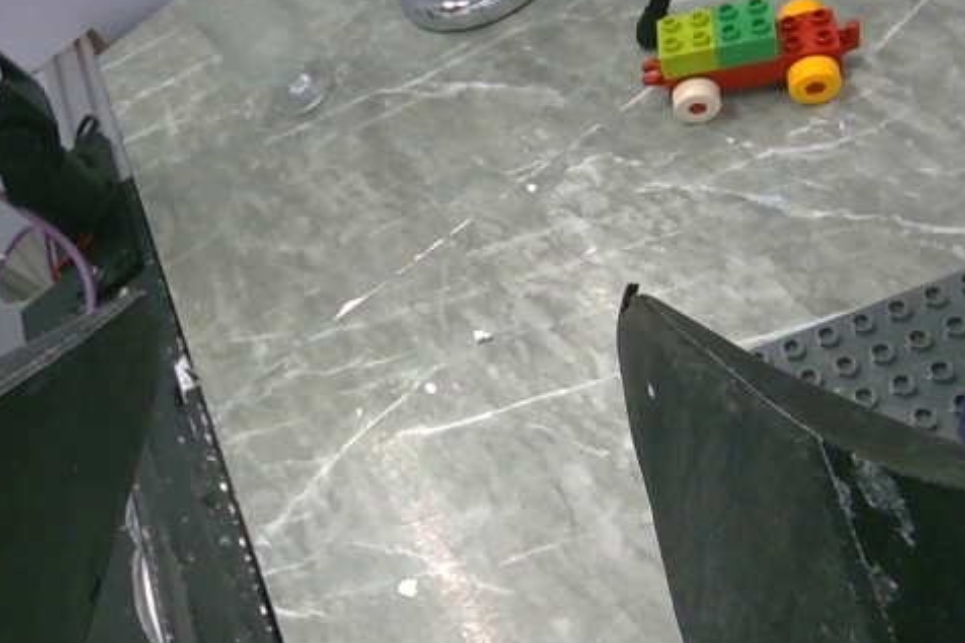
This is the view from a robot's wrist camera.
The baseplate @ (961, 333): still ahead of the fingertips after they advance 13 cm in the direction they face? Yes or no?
no
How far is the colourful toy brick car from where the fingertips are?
36.7 cm
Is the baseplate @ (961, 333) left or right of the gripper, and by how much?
right 23.9 cm
